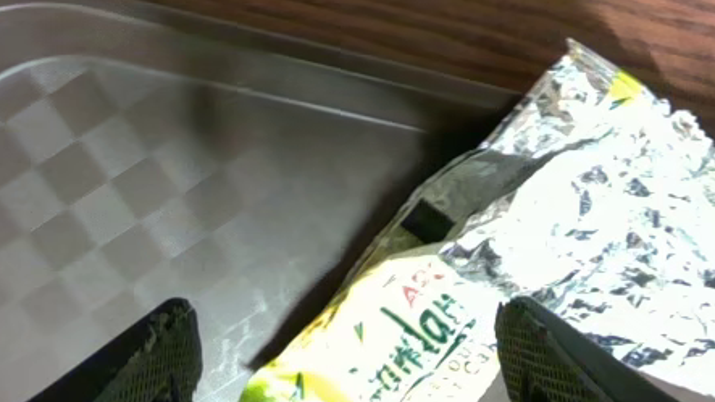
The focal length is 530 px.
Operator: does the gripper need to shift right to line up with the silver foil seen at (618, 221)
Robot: Yep.
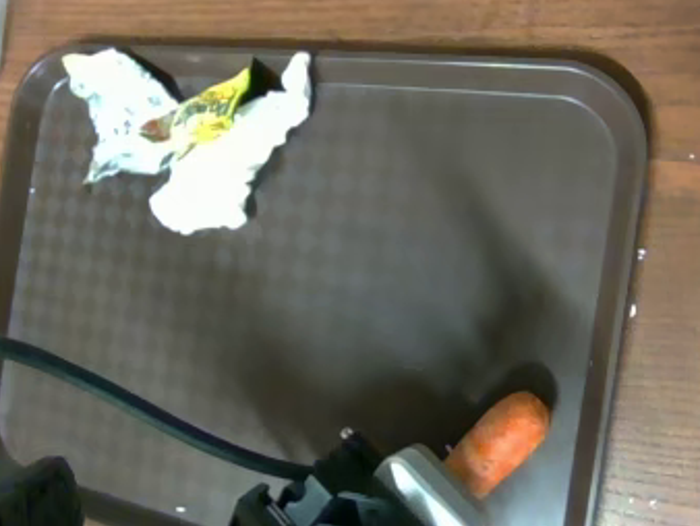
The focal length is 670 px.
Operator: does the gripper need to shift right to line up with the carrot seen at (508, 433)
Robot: Yep.
